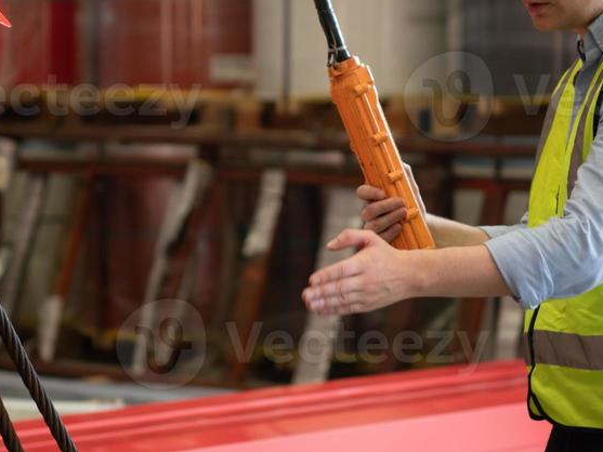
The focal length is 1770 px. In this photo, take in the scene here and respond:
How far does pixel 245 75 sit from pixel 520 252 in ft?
19.8

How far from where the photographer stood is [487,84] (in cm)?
752

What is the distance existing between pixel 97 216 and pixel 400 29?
1976 millimetres

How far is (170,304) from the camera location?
327 inches

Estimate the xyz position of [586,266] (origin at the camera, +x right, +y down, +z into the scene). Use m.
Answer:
(0.38, 0.05, 2.37)

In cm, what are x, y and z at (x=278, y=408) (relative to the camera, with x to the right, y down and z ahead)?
(-6, 48, 467)

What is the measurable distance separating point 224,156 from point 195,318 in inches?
32.2

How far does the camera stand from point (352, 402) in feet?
15.7

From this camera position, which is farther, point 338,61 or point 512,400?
point 512,400

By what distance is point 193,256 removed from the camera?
330 inches

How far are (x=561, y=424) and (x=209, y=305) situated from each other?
18.6ft

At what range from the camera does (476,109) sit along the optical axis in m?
7.60

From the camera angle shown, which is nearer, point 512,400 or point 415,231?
point 415,231

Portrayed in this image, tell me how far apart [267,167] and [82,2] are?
1228mm

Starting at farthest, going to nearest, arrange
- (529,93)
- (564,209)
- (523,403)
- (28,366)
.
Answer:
1. (529,93)
2. (523,403)
3. (564,209)
4. (28,366)

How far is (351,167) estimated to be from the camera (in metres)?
8.03

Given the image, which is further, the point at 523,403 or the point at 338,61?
the point at 523,403

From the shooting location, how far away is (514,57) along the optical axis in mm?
7441

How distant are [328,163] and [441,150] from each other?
24.7 inches

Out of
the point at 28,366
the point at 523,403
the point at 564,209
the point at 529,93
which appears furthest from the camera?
the point at 529,93

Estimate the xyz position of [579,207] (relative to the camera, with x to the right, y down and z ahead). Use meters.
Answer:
(0.37, -0.03, 2.38)

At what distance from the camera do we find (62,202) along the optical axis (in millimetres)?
8898

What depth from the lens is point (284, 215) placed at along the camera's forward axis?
8.23m
